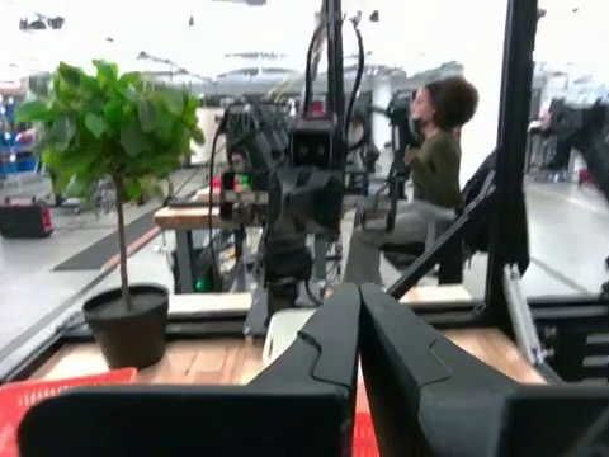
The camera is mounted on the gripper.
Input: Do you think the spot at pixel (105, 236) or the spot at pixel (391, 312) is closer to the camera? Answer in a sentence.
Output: From the camera's viewpoint, the closer of the spot at pixel (105, 236) and the spot at pixel (391, 312) is the spot at pixel (391, 312).
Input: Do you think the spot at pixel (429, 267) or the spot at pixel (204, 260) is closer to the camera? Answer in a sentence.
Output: From the camera's viewpoint, the closer of the spot at pixel (429, 267) and the spot at pixel (204, 260) is the spot at pixel (429, 267).
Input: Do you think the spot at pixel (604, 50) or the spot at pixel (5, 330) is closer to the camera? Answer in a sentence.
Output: From the camera's viewpoint, the closer of the spot at pixel (604, 50) and the spot at pixel (5, 330) is the spot at pixel (5, 330).
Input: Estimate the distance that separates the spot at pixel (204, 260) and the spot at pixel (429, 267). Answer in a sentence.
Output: The distance separating the spot at pixel (204, 260) and the spot at pixel (429, 267) is roughly 1.46 metres.
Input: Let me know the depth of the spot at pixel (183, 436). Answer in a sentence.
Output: The depth at the spot at pixel (183, 436) is 0.04 metres.
